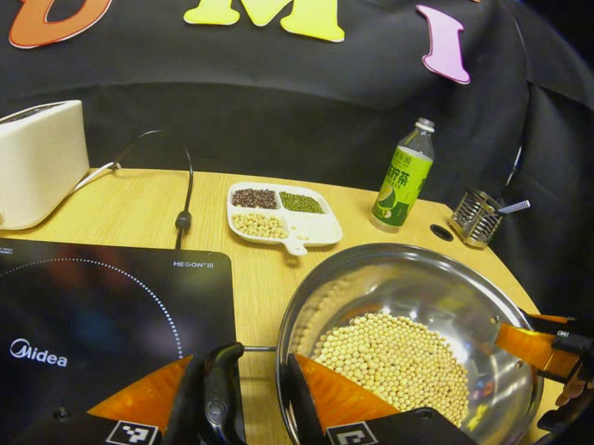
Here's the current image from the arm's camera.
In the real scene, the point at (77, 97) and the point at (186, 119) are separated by 27 centimeters, point to point.
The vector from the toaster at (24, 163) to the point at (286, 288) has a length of 34 centimeters.
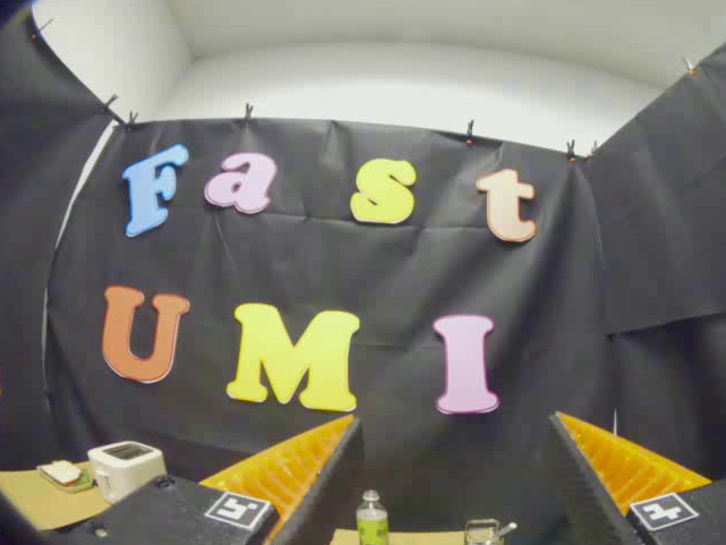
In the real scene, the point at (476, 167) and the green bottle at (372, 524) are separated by 124 centimeters, point to point.
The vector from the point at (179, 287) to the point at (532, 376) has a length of 106 centimeters.
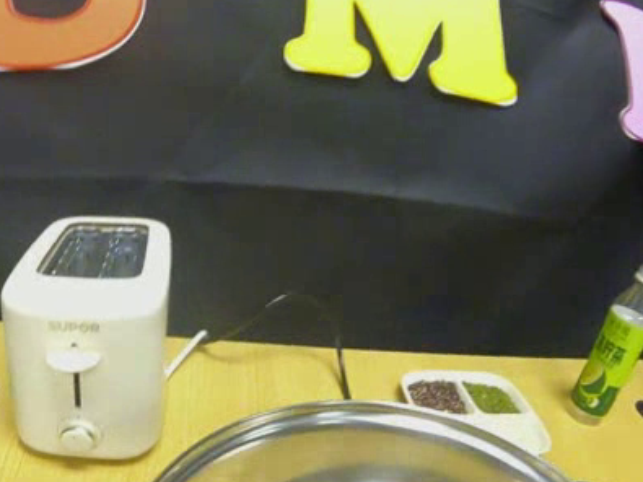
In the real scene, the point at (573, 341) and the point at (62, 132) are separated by 82 centimeters, point to point.
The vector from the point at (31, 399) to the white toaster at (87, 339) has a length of 7 centimeters.
